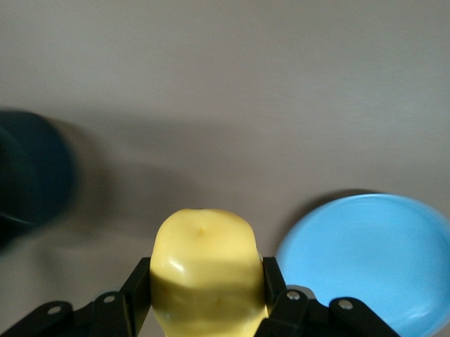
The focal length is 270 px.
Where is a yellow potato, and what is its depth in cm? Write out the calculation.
Location: (207, 276)
Opposite edges: (150, 273), (262, 273)
Apparent size = 262 - 150 = 112 px
True size ≈ 5.7 cm
Distance = focal length · true size / apparent size = 270 · 5.7 / 112 = 13.7 cm
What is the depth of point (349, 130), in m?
0.296
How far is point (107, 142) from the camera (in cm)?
33.0
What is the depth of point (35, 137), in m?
0.293
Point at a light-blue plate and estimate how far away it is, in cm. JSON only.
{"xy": [374, 248], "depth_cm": 30.9}
